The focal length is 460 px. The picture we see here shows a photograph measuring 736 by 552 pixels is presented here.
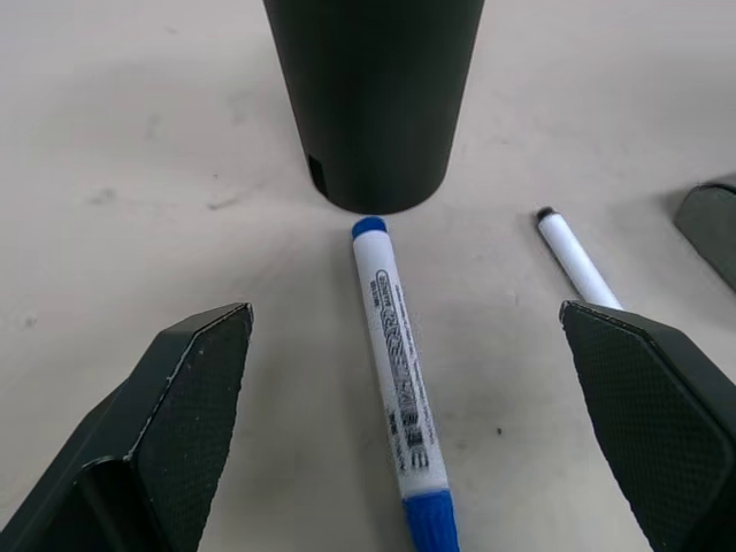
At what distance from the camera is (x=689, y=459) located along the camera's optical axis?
0.062m

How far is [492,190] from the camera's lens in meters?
0.168

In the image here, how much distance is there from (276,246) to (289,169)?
0.119 feet

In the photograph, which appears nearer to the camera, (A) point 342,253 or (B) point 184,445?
(B) point 184,445

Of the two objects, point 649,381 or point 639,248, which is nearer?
point 649,381

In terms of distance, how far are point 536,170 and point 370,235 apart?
2.97 inches

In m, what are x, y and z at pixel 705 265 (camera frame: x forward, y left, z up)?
(0.148, -0.113, 0.005)

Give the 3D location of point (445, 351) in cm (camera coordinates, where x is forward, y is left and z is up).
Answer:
(13.4, -2.3, -2.2)

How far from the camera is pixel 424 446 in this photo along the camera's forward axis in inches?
4.36

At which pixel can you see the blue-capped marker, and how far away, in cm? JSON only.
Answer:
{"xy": [397, 385], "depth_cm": 11.8}

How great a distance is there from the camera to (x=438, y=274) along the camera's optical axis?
14.9 centimetres

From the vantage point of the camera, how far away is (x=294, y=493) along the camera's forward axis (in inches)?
4.43

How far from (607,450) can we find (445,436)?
0.151ft

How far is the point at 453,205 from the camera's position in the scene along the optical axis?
0.541 ft

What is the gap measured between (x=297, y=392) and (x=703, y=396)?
0.313 ft

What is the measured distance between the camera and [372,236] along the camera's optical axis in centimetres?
14.4

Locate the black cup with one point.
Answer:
(374,93)

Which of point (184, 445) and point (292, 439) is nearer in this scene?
point (184, 445)

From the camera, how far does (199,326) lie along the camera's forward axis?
8.0 centimetres
